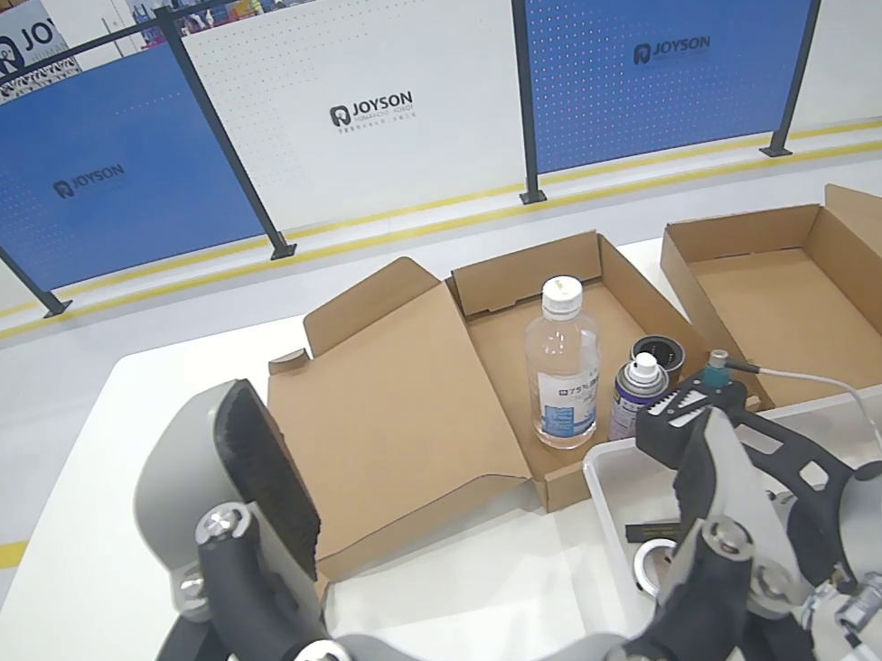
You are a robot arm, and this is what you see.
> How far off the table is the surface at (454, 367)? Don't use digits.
six centimetres
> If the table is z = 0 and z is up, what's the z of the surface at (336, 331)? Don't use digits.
four centimetres
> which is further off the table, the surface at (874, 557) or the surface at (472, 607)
the surface at (874, 557)
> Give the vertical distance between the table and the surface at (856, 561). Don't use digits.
eighteen centimetres
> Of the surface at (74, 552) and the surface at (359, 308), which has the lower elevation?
the surface at (74, 552)
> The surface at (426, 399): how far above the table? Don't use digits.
five centimetres
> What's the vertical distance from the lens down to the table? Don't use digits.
thirty-nine centimetres
